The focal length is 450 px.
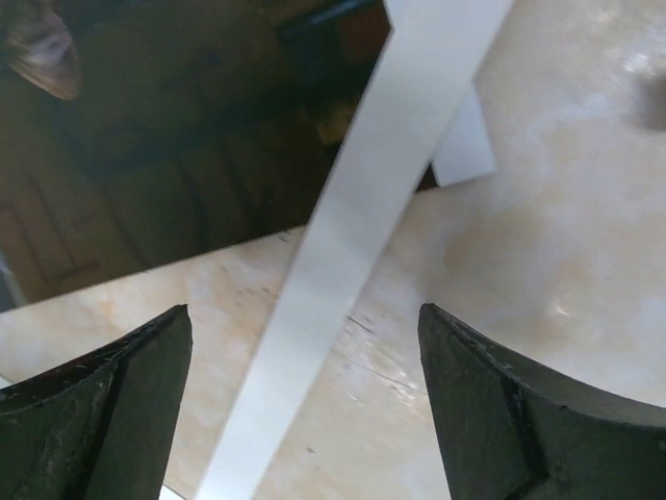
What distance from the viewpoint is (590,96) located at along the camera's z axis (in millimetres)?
119

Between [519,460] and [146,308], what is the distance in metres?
0.158

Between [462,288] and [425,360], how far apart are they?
0.026 meters

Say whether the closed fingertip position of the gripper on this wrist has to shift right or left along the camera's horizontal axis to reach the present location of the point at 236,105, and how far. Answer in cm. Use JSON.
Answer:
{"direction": "left", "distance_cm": 2.3}

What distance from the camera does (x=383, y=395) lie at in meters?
0.167

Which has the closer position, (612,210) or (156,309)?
(612,210)

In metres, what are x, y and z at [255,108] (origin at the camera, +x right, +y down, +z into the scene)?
(-0.025, -0.046, 0.145)

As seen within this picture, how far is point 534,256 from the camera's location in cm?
13.6

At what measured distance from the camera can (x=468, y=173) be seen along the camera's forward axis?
0.133 m

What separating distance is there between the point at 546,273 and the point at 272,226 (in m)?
0.089

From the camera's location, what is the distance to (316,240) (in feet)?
0.508

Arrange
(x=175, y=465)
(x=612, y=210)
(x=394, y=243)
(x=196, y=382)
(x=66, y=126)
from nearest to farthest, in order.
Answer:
(x=612, y=210), (x=394, y=243), (x=66, y=126), (x=196, y=382), (x=175, y=465)

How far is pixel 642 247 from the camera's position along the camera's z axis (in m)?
0.126

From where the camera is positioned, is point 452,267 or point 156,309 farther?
point 156,309

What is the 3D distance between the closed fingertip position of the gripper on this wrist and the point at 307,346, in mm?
26

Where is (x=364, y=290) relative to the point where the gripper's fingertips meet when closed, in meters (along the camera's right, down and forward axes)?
(0.020, -0.008, 0.007)

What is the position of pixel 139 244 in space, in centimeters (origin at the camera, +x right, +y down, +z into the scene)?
(-7.7, -0.2, 17.7)

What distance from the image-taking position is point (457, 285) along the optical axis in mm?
146

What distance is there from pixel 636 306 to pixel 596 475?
0.092 m

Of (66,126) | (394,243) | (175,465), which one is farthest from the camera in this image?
(175,465)

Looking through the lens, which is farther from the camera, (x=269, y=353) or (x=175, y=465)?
(x=175, y=465)

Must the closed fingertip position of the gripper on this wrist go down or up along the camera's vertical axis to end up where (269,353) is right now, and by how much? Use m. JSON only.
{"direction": "down", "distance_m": 0.019}

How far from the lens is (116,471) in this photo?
0.089 m

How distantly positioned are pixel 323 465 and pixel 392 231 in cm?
10.6

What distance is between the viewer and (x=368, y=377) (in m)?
0.166

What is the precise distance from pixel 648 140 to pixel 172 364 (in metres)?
0.140

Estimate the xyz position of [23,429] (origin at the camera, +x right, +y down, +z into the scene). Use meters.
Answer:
(-0.043, 0.025, 0.060)
